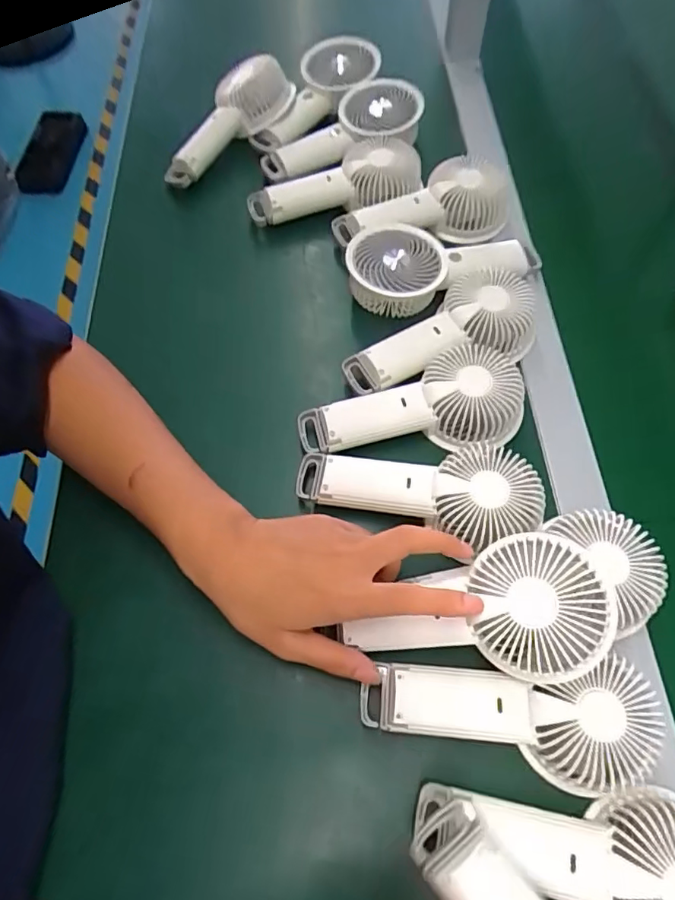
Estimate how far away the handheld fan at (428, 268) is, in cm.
48.7
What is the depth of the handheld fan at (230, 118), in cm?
57.7
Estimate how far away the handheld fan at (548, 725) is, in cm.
32.8
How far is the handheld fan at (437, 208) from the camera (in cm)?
53.0
